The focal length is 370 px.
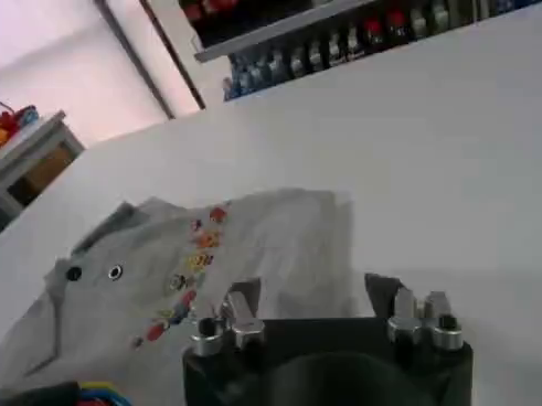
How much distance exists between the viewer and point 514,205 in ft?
0.778

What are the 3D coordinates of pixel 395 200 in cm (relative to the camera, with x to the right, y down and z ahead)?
(10.2, -0.2, 29.0)

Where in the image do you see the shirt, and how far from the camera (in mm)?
[203, 276], 309 mm

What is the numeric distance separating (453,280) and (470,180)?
0.312ft

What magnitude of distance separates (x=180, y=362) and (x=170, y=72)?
6.822 feet

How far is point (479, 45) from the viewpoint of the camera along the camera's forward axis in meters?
0.420

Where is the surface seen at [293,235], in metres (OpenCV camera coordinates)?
(0.019, 0.027, 0.306)

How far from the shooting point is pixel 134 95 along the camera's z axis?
2.262 metres

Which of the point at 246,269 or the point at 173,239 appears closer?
the point at 246,269

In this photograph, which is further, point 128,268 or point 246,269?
point 128,268

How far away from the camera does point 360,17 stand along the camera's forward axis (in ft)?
4.340

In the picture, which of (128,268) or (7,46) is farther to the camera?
(7,46)

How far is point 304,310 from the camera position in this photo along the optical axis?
0.247 m

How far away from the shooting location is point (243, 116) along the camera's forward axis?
55.3 centimetres

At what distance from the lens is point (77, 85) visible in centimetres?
230.3

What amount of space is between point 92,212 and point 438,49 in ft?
1.669

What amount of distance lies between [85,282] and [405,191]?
0.308 metres

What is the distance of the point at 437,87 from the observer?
15.35 inches
